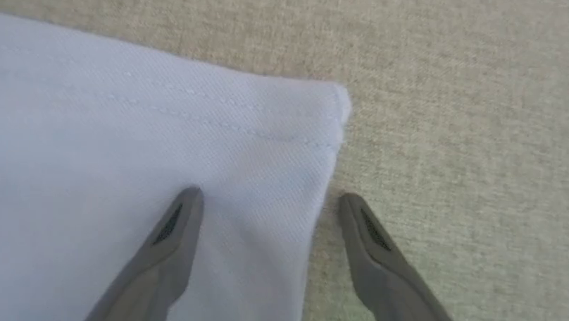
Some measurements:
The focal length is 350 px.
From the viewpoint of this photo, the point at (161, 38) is 11.4 centimetres away.
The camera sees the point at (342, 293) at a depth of 10.5 centimetres.
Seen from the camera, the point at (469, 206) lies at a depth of 11.6 centimetres.
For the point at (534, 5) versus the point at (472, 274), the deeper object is the point at (534, 5).
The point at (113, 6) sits 11.4 centimetres from the camera.
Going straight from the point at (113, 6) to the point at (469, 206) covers 13.5 centimetres.
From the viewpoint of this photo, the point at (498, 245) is 11.7 centimetres away.
